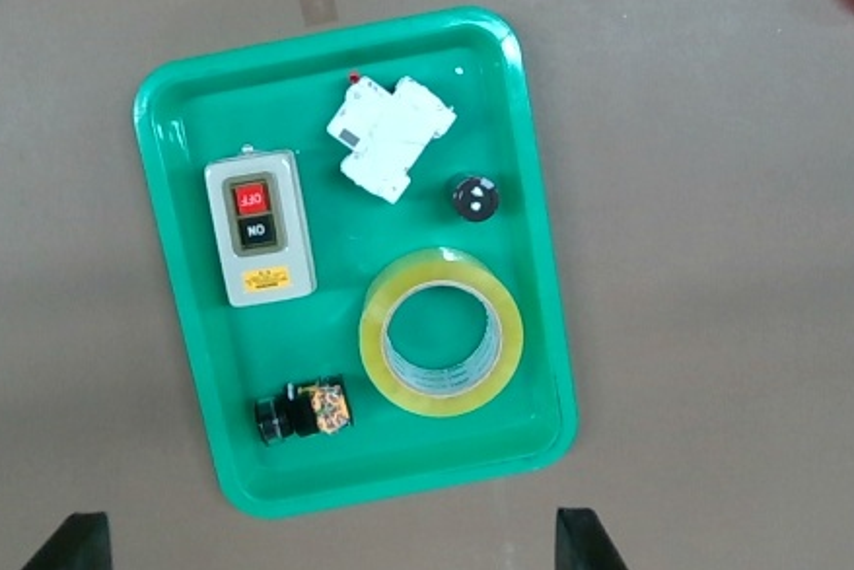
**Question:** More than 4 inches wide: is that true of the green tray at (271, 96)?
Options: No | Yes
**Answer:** Yes

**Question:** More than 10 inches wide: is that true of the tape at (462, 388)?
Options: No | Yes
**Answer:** No

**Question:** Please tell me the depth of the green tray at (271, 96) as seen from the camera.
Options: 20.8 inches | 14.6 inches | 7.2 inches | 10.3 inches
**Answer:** 20.8 inches

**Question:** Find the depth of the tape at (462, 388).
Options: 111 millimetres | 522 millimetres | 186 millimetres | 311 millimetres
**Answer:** 522 millimetres

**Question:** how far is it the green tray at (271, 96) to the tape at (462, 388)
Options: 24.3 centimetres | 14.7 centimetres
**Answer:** 24.3 centimetres

